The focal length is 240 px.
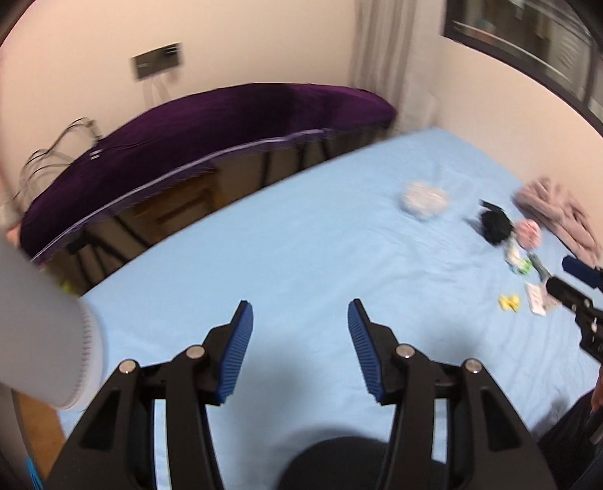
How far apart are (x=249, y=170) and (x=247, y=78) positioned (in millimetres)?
432

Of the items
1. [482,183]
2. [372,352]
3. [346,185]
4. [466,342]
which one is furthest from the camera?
[482,183]

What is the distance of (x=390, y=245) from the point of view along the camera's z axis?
1.503 ft

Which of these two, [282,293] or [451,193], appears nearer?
[282,293]

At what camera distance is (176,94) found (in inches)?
24.92

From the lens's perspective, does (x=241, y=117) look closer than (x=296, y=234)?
No

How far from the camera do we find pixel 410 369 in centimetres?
6.5

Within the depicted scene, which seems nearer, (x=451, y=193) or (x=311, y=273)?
(x=311, y=273)

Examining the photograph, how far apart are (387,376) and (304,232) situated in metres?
0.42

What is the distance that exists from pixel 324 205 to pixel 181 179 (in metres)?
0.40

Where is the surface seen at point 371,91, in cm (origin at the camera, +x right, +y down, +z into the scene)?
(36.3, -79.1, 101.7)

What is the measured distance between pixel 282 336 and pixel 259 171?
0.92m

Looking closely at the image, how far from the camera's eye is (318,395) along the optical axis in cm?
28.8

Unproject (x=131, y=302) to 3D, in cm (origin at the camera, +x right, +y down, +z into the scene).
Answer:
(-32.5, 10.9, 36.5)

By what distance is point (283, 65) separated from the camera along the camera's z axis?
806 millimetres

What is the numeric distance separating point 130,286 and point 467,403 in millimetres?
520

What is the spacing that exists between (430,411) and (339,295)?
13.64 inches

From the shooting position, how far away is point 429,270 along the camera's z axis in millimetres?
420

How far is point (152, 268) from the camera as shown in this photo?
0.42m

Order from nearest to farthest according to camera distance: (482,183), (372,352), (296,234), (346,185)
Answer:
1. (372,352)
2. (296,234)
3. (346,185)
4. (482,183)

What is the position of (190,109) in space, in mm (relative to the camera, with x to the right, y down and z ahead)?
(-324, -395, 564)

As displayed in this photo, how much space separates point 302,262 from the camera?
43.3 cm

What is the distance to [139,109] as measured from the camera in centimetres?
57.6
